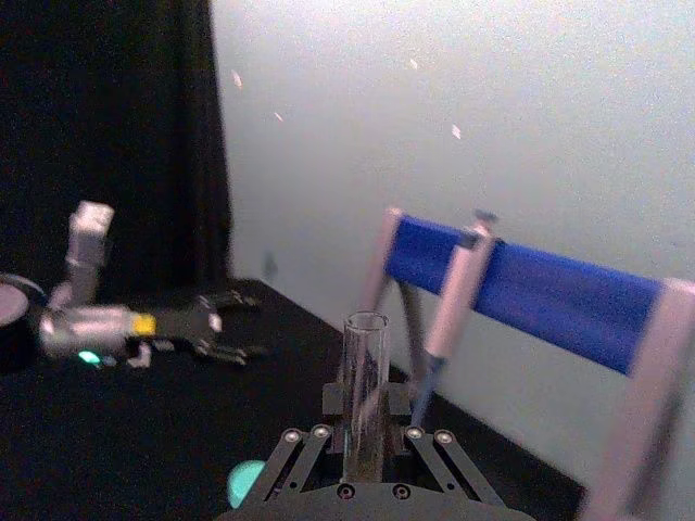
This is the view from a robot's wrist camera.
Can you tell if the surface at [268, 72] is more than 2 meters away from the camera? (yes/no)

no

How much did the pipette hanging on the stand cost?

The photo can't show what the pipette cost.

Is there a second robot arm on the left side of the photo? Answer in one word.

Yes

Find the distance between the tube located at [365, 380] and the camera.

0.14 meters

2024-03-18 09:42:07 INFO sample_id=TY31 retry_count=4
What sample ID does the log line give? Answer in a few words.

TY31

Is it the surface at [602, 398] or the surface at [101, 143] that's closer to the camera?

the surface at [602, 398]

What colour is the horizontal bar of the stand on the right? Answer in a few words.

Blue

